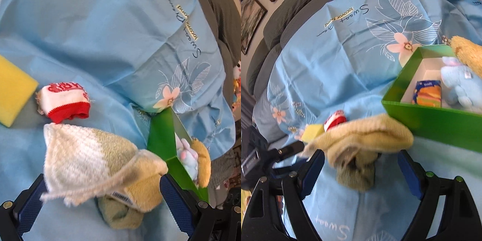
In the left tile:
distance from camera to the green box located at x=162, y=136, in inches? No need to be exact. 11 inches
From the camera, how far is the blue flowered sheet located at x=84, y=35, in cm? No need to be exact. 20 centimeters
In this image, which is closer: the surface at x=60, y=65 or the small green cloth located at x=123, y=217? The small green cloth located at x=123, y=217
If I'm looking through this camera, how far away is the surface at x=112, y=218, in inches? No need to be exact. 5 inches
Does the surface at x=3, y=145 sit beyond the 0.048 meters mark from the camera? Yes
